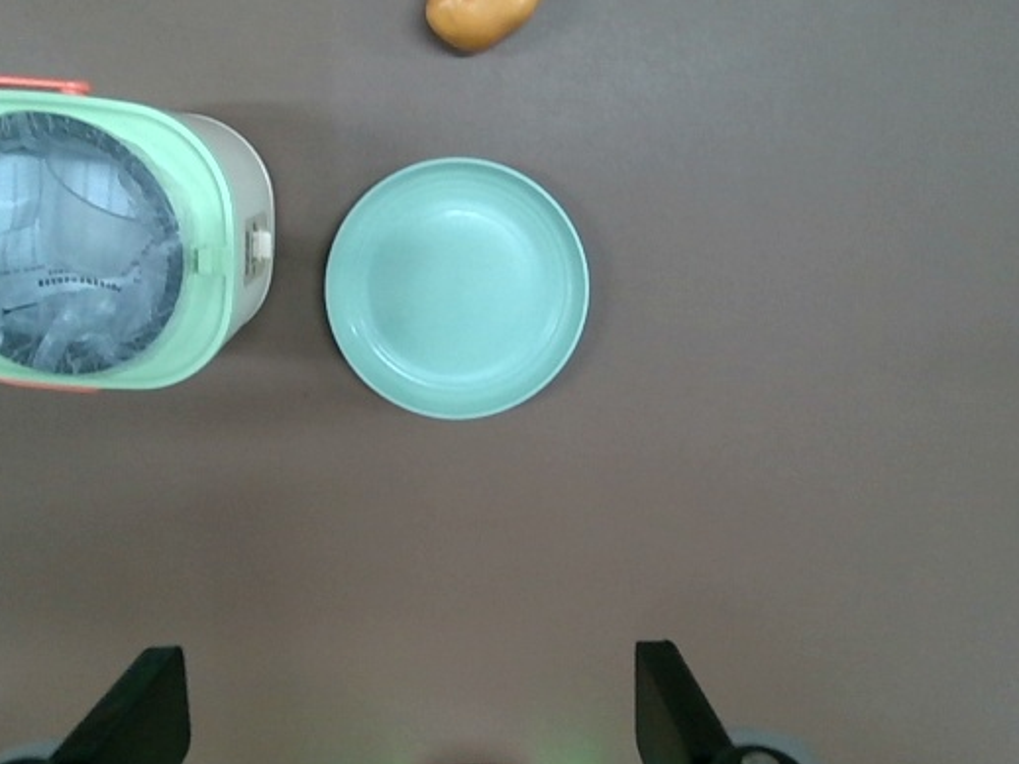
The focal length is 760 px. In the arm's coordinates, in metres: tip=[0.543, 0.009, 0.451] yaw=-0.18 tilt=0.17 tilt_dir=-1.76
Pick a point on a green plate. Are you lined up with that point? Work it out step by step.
Green plate: pixel (454, 270)
Spot straight below the gripper: (455, 274)
Error right in the image ≈ -0.001 m
Error up in the image ≈ 0.004 m
Image right, in the arm's axes = (cos(yaw), sin(yaw)) = (cos(-0.18), sin(-0.18)) = (0.984, -0.179)
Image up, in the arm's axes = (-sin(yaw), cos(yaw)) = (0.179, 0.984)
Move = error right × image right + error up × image up = -0.001 × (0.984, -0.179) + 0.004 × (0.179, 0.984) = (0.000, 0.004) m
New position = tip + move = (0.543, 0.009) + (0.000, 0.004) = (0.543, 0.013) m
Distance to move = √(0.000² + 0.004²) = 0.004 m
Lined up (within 0.02 m)? 0.004 < 0.02, so yes
